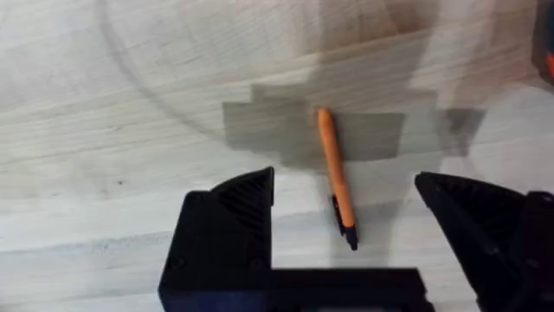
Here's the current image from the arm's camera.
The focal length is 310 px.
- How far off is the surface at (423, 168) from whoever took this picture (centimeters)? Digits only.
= 25.2
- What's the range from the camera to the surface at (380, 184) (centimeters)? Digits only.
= 26.2
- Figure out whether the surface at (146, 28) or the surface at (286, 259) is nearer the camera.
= surface at (146, 28)
